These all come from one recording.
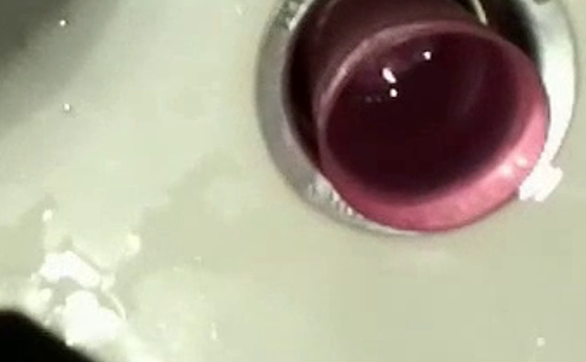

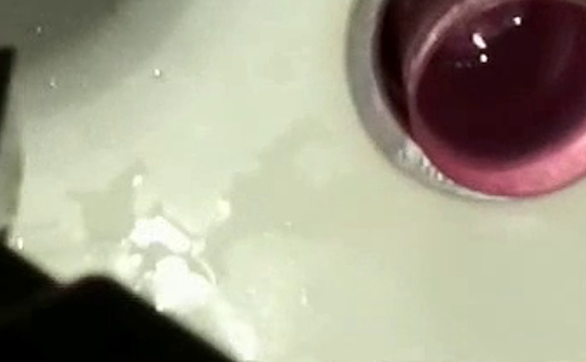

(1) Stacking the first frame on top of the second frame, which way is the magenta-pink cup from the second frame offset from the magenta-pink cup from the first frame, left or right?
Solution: right
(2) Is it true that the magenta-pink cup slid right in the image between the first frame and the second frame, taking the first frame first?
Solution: yes
